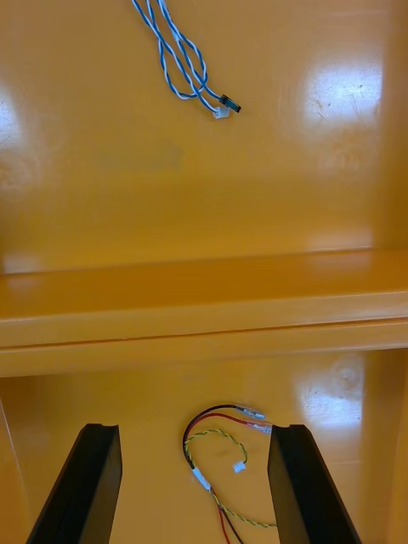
- Range to the spot at (x=161, y=99)?
- ~7.5 in
- I'd like the distance from the camera to the spot at (x=237, y=123).
- ~7.7 in
- What's the distance between the spot at (x=161, y=99) and the spot at (x=161, y=210)?
- ~2.5 in
- Tell me the distance from the camera to the spot at (x=70, y=162).
- ~7.8 in
- How far is the spot at (x=236, y=203) from the spot at (x=237, y=123)?
- ~1.8 in
- From the camera's point of view, is the spot at (x=236, y=203) more than 4 in away? Reply YES or NO.
- YES
- Tell me if the spot at (x=161, y=210) is beyond 5 in from the camera. Reply YES or NO.
- YES
